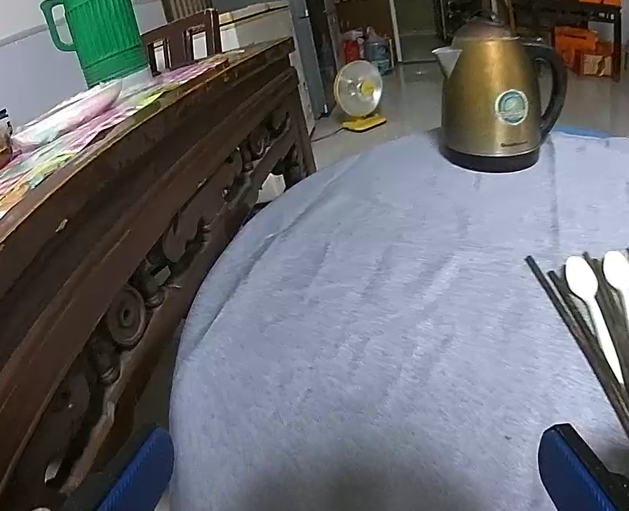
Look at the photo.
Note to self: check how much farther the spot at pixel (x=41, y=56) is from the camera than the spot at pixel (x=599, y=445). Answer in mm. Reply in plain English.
My estimate is 1044 millimetres.

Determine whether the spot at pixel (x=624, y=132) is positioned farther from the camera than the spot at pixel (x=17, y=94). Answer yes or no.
yes

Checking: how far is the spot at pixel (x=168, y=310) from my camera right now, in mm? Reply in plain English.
Looks like 450 millimetres.

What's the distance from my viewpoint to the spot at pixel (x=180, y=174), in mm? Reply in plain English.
Maybe 476 millimetres.

